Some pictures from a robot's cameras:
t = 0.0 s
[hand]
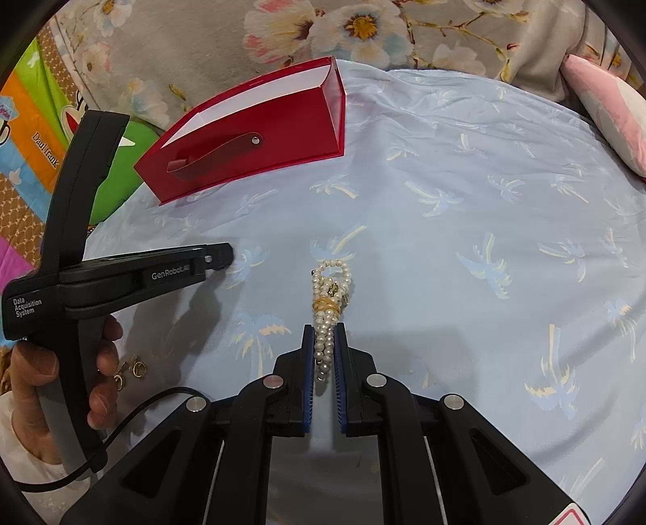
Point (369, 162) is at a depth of 0.249 metres.
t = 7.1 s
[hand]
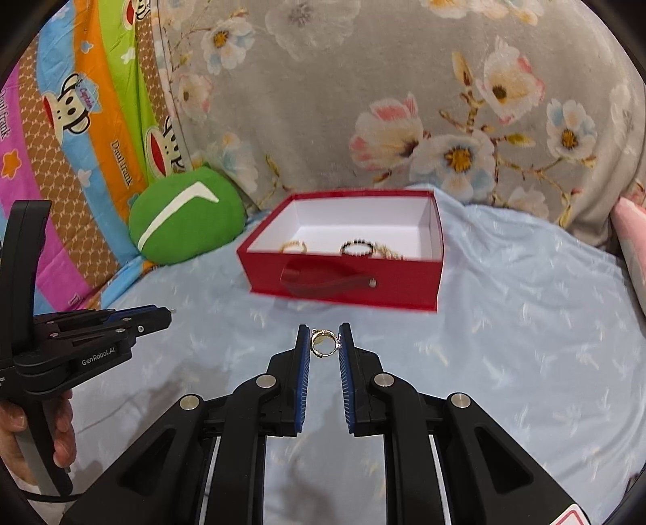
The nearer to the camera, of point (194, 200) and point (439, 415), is point (439, 415).
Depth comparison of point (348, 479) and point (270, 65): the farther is point (270, 65).
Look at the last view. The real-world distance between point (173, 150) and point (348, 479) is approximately 0.890 metres.
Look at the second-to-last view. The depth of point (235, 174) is 0.313 metres.
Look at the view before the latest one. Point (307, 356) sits 0.090 metres from the camera.
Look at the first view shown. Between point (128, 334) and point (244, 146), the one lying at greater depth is point (244, 146).
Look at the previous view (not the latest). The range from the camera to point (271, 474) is 0.093 metres.
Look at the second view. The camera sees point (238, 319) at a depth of 0.390 metres.
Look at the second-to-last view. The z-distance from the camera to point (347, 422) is 0.062 metres.
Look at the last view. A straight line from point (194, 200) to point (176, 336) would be 0.413 metres long.
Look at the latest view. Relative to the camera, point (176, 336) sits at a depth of 0.366 metres.
